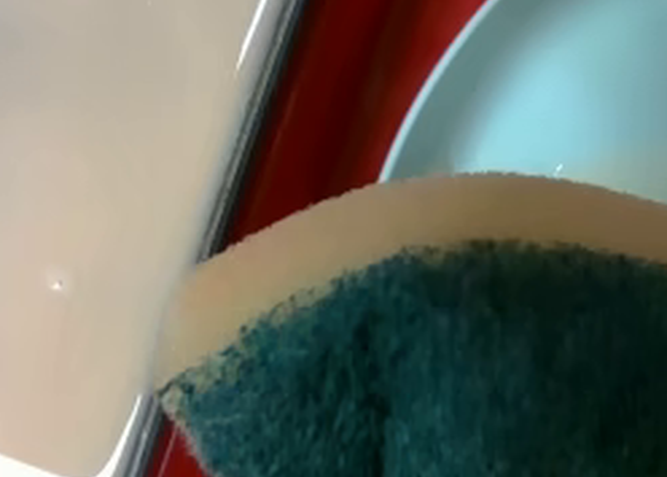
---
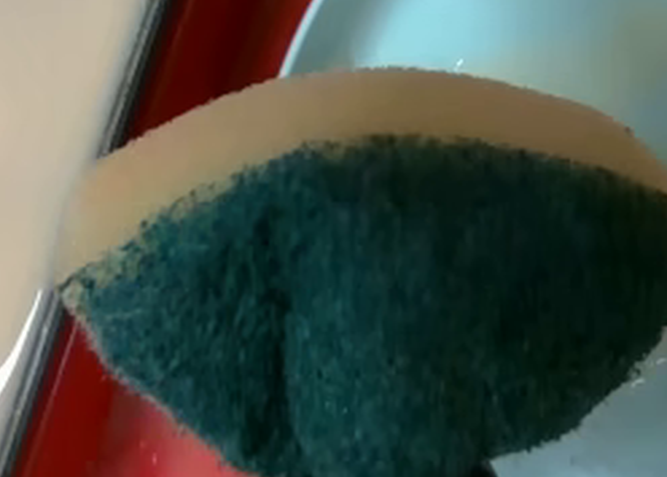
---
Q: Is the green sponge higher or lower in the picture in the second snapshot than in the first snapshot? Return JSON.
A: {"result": "higher"}
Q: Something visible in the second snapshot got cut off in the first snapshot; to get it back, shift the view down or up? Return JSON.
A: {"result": "down"}
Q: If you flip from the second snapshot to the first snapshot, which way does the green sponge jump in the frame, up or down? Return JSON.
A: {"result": "down"}
